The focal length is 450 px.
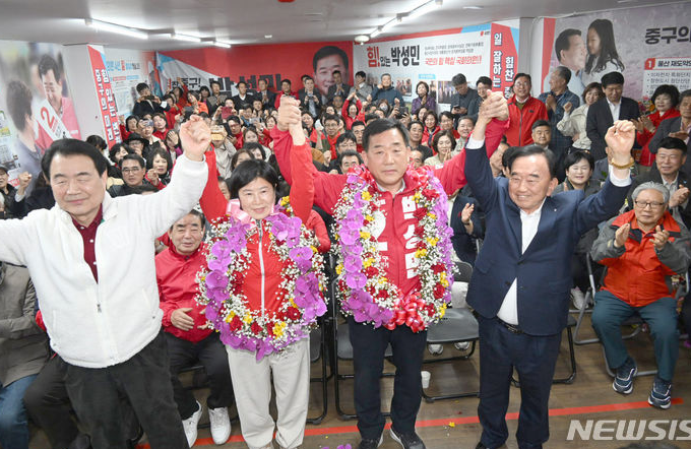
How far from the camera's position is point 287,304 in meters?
2.56

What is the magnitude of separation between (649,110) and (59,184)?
307 inches

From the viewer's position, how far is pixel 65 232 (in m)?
2.03

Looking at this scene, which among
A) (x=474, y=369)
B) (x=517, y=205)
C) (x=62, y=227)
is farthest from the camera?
(x=474, y=369)

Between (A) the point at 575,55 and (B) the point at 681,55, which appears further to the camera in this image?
(A) the point at 575,55

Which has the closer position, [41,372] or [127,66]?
[41,372]

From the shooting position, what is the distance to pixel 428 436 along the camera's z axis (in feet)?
10.0

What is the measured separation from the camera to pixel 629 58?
23.6 feet

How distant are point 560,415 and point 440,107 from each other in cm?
1012

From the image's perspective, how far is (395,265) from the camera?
8.28 ft

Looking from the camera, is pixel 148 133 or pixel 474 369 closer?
pixel 474 369

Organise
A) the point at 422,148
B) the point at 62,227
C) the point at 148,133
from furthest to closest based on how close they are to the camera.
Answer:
the point at 148,133 → the point at 422,148 → the point at 62,227

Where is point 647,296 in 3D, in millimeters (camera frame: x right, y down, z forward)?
(2317, 549, 3438)

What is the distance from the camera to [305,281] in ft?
8.48

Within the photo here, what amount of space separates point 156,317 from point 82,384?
1.42 feet

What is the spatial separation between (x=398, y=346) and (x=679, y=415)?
85.2 inches

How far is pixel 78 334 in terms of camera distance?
207 centimetres

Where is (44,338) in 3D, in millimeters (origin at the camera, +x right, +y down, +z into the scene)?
(-2004, 761, 3064)

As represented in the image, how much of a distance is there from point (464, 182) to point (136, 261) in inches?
72.3

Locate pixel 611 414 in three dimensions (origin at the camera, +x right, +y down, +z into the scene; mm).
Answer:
(1876, 1344, 3176)

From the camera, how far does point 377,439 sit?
2820 millimetres

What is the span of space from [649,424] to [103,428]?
11.0 feet

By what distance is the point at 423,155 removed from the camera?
19.8ft
